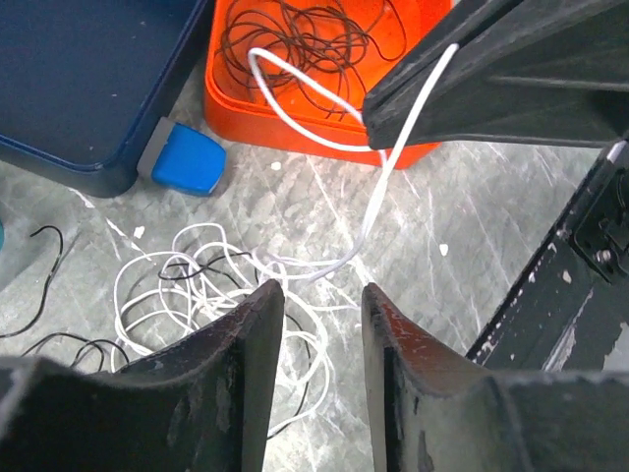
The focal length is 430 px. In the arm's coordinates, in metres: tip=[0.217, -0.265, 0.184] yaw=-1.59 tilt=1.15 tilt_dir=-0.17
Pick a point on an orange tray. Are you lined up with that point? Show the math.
Orange tray: pixel (243, 120)
Where the gripper would land if lowered vertically: (254, 314)
Offset right in the picture ~ -0.021 m
Offset up in the picture ~ 0.130 m
Picture right, in the arm's axes = (cos(yaw), sin(yaw)) = (cos(-1.59), sin(-1.59)) = (-0.019, -1.000)
Picture up, in the arm's axes = (-sin(yaw), cos(yaw)) = (1.000, -0.019)
Move = offset right * picture right + offset up * picture up = -0.021 * (-0.019, -1.000) + 0.130 * (1.000, -0.019) = (0.130, 0.019) m
Target = tip + move = (0.217, -0.265) + (0.130, 0.019) = (0.347, -0.246) m
Length of the move = sqrt(0.130**2 + 0.019**2) = 0.131 m
Lined up (within 0.02 m)? 0.131 >= 0.02, so no
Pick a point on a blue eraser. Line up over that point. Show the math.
Blue eraser: pixel (182, 161)
Where the gripper would land if lowered vertically: (254, 314)
Offset right in the picture ~ -0.059 m
Offset up in the picture ~ 0.101 m
Picture right, in the arm's axes = (cos(yaw), sin(yaw)) = (cos(-1.59), sin(-1.59)) = (-0.019, -1.000)
Picture up, in the arm's axes = (-sin(yaw), cos(yaw)) = (1.000, -0.019)
Move = offset right * picture right + offset up * picture up = -0.059 * (-0.019, -1.000) + 0.101 * (1.000, -0.019) = (0.102, 0.057) m
Target = tip + move = (0.217, -0.265) + (0.102, 0.057) = (0.319, -0.208) m
Length of the move = sqrt(0.102**2 + 0.057**2) = 0.117 m
Lined up before moving (within 0.02 m)? 0.117 >= 0.02, so no
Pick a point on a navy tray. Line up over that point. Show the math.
Navy tray: pixel (54, 74)
Where the gripper would land if lowered vertically: (254, 314)
Offset right in the picture ~ -0.150 m
Offset up in the picture ~ 0.161 m
Picture right, in the arm's axes = (cos(yaw), sin(yaw)) = (cos(-1.59), sin(-1.59)) = (-0.019, -1.000)
Picture up, in the arm's axes = (-sin(yaw), cos(yaw)) = (1.000, -0.019)
Move = offset right * picture right + offset up * picture up = -0.150 * (-0.019, -1.000) + 0.161 * (1.000, -0.019) = (0.164, 0.147) m
Target = tip + move = (0.217, -0.265) + (0.164, 0.147) = (0.381, -0.118) m
Length of the move = sqrt(0.164**2 + 0.147**2) = 0.220 m
Lined up before moving (within 0.02 m)? 0.220 >= 0.02, so no
